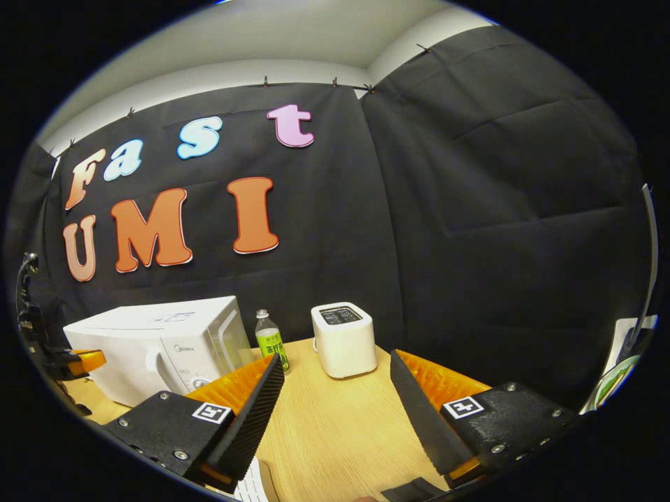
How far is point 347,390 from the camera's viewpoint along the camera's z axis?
37.6cm

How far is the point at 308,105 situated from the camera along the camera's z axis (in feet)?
2.69

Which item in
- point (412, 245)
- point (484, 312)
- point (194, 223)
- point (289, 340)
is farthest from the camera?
point (412, 245)

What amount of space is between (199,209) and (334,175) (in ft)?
1.74

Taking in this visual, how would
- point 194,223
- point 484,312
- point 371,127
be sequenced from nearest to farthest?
1. point 484,312
2. point 194,223
3. point 371,127

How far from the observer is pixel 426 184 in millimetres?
739

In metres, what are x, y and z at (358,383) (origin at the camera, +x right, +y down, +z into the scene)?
(0.051, 0.320, 0.395)

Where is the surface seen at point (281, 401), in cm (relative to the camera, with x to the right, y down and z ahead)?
(-10.9, 34.9, 34.7)

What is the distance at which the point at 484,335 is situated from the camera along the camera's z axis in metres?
0.54

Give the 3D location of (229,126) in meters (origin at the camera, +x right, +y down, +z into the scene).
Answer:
(-0.423, -0.578, 0.699)

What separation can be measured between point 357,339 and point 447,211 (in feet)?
1.80

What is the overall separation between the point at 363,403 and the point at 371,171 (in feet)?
2.98

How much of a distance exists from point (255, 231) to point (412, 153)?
0.69 m

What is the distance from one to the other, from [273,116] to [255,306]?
2.841ft

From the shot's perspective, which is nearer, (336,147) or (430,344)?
(430,344)

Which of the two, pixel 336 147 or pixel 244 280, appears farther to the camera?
pixel 336 147

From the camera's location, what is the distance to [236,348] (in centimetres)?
37.3

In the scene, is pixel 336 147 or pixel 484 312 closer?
pixel 484 312

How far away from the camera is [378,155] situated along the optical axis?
0.93 m

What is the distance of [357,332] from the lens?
1.382 feet

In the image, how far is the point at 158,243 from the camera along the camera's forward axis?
0.60 m

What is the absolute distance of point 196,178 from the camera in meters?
0.65

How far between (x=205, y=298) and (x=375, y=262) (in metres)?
0.65
